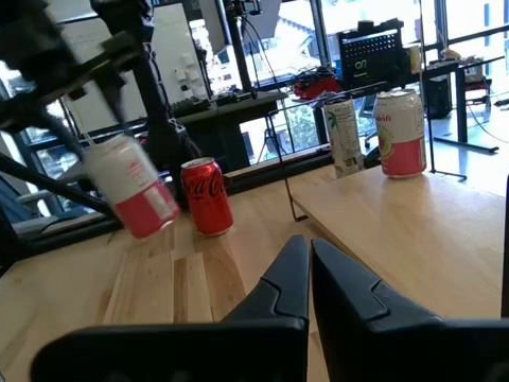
[request] With the origin at the pink-and-white slim drink can at (120, 168) and x increasing to the right in the image, is the pink can at (398, 111)'s x coordinate positive or negative?
[reply] positive
[request] Someone behind the camera is looking at the pink-and-white slim drink can at (120, 168). Which way should they turn their head to see the pink can at (398, 111), left or right?
[reply] right
